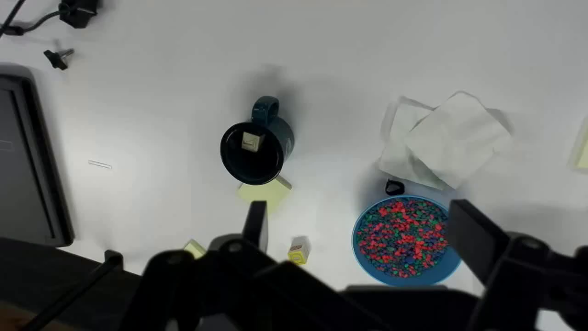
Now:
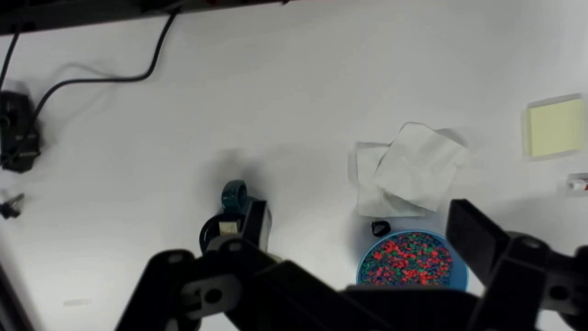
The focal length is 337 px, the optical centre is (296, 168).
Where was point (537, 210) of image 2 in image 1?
[557, 221]
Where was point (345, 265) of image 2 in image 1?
[349, 211]
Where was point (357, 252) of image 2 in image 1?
[364, 203]
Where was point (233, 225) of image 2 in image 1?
[256, 138]
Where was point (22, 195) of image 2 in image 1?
[72, 50]
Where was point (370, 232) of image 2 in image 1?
[382, 189]
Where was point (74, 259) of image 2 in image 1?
[106, 125]
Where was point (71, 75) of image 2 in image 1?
out of view
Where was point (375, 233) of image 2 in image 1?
[387, 191]
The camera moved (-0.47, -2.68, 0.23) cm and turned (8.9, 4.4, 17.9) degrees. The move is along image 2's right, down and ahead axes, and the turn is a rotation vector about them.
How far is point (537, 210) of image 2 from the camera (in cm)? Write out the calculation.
Match in image 1: (557, 221)
Lens distortion: small
Corrected for the turn = (557, 221) rotated by (-8.9, -4.4, -17.9) degrees = (533, 194)
Shift in y = 194 - 210 = -16 px
Pixels from centre = 194 - 168 = 26 px
Depth = (focal length * move down - pixels from centre * move ahead) / shift = (337 * (-2.68) - 26 * 0.23) / (-16) = (-903.16 - 5.98) / (-16) = -909.14 / (-16) = 56.8 cm
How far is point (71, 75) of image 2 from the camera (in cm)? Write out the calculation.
Match in image 1: out of view, so can't triangulate
Depth by eye ~ 55.8 cm
